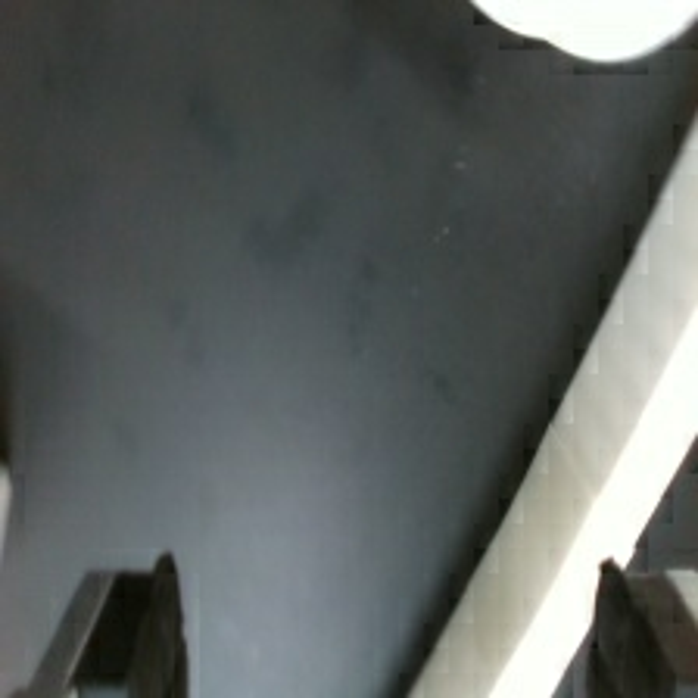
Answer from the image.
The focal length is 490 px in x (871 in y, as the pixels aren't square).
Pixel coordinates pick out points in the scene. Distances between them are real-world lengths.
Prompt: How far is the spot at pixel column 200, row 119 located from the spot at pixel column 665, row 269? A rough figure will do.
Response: 15 cm

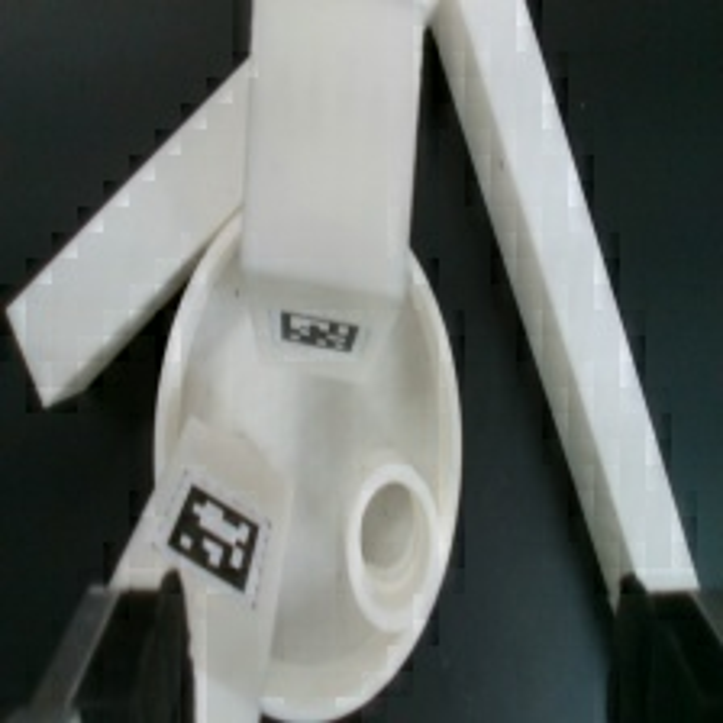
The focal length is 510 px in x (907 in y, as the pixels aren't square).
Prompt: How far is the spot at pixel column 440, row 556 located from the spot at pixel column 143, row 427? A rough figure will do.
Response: 11 cm

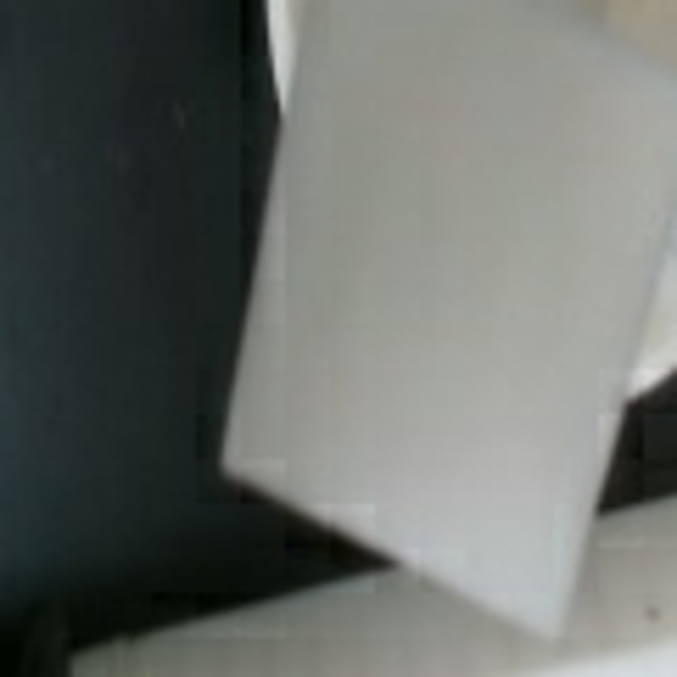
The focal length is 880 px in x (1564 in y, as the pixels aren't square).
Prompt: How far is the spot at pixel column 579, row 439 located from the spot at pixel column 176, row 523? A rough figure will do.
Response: 13 cm

